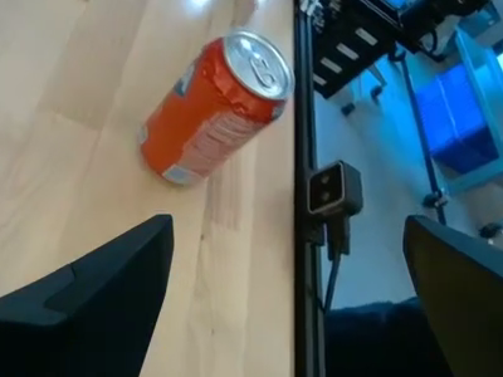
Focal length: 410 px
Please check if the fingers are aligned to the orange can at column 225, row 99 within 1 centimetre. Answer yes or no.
no

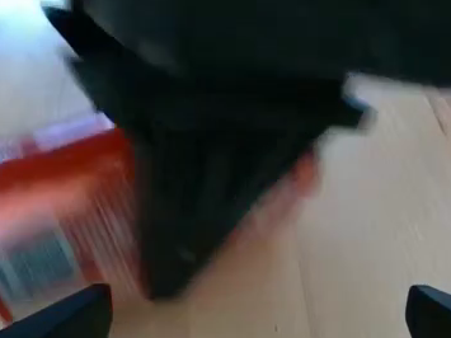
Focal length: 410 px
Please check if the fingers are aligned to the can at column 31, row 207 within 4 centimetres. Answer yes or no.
no

